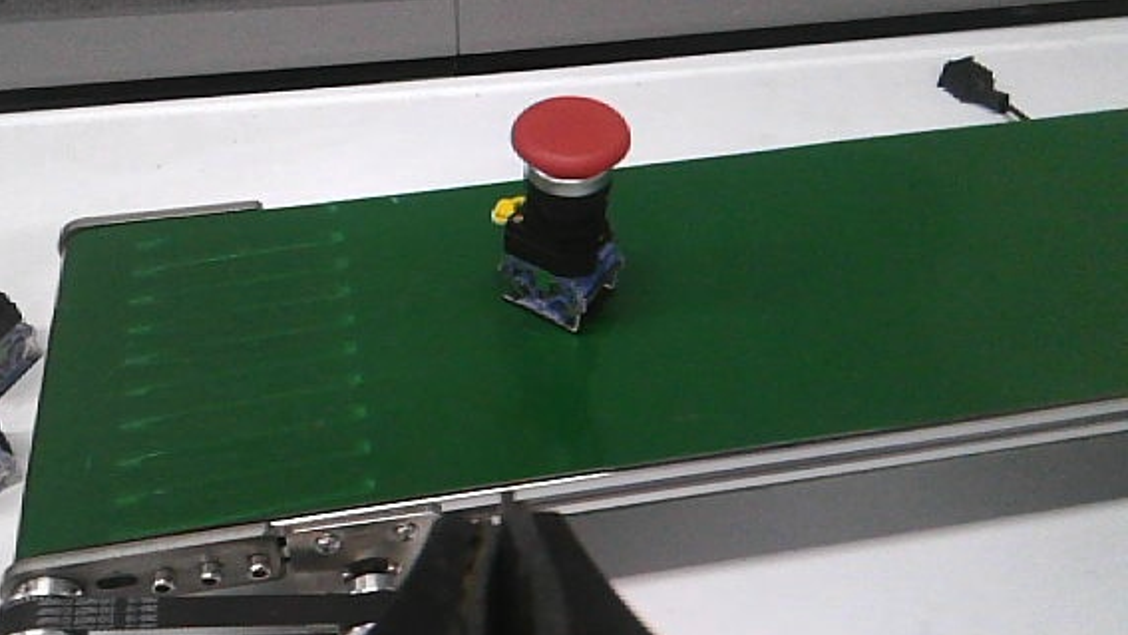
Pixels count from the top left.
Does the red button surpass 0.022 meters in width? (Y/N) Y
